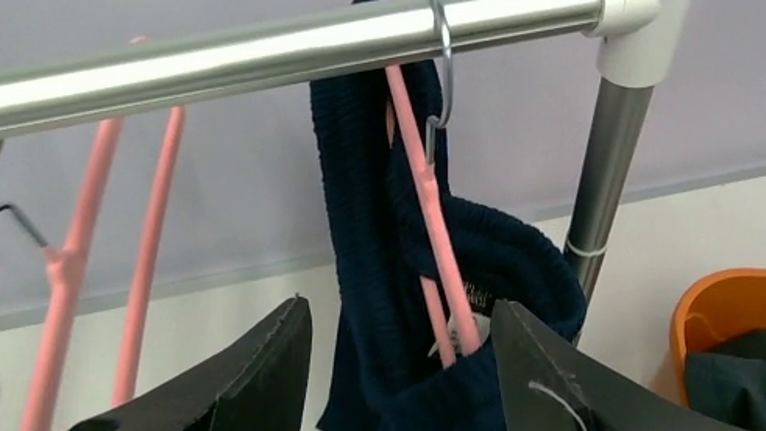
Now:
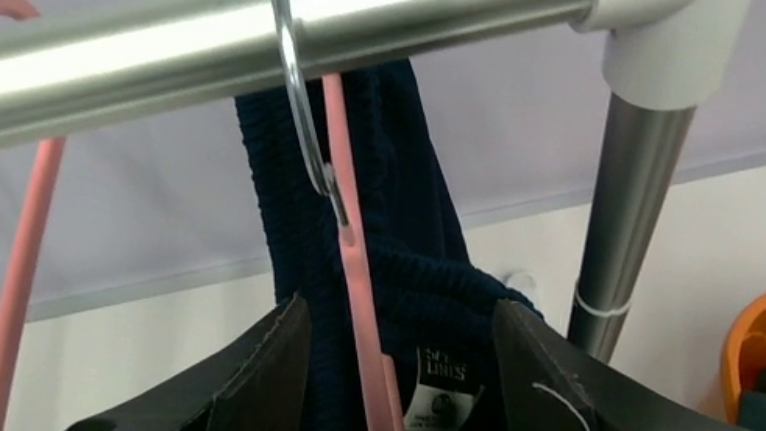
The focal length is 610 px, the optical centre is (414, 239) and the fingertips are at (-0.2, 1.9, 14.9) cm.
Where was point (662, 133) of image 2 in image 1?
[631, 109]
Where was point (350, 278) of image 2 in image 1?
[425, 204]
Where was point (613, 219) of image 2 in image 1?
[597, 177]
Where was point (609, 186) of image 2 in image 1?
[596, 152]
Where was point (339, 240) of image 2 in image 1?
[415, 180]
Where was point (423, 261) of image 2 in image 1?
[464, 209]
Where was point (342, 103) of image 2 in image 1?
[407, 95]
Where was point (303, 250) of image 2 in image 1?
[355, 216]
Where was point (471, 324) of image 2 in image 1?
[496, 254]
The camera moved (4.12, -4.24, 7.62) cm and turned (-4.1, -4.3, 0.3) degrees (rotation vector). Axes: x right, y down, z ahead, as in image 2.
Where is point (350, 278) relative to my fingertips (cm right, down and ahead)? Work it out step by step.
Same point in image 1: (425, 204)
Lens distortion: small
Without the rotation = (425, 204) rotated by (4.1, 4.3, -0.3) degrees = (471, 160)
Shift in x = 471 - 350 = 121 px
Pixels from centre = 471 - 414 = 57 px
Depth = (focal length * move right - pixels from centre * move ahead) / shift = (610 * 4.12 - 57 * 7.62) / 121 = (2513.2 - 434.34) / 121 = 2078.86 / 121 = 17.2 cm
Right of the camera = (x - centre x) * depth / focal length = (350 - 414) * 17.2 / 610 = -1.8 cm
Down from the camera = (y - centre y) * depth / focal length = (278 - 239) * 17.2 / 610 = 1.1 cm
From the fingertips = (right, down, depth) - fingertips = (-1.8, 1.1, 17.2) - (-0.2, 1.9, 14.9) = (-1.6, -0.8, 2.3) cm
Would the fingertips close on that exact spot? no
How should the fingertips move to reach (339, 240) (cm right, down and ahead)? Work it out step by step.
Same point in image 1: (415, 180)
Lens distortion: small
Without the rotation = (415, 180) rotated by (4.1, 4.3, -0.3) degrees = (461, 135)
Shift in x = 461 - 339 = 122 px
Pixels from centre = 461 - 414 = 47 px
Depth = (focal length * move right - pixels from centre * move ahead) / shift = (610 * 4.12 - 47 * 7.62) / 122 = (2513.2 - 358.14) / 122 = 2155.06 / 122 = 17.7 cm
Right of the camera = (x - centre x) * depth / focal length = (339 - 414) * 17.7 / 610 = -2.2 cm
Down from the camera = (y - centre y) * depth / focal length = (240 - 239) * 17.7 / 610 = 0.0 cm
From the fingertips = (right, down, depth) - fingertips = (-2.2, 0.0, 17.7) - (-0.2, 1.9, 14.9) = (-2.0, -1.9, 2.8) cm
Would the fingertips close on that exact spot? no
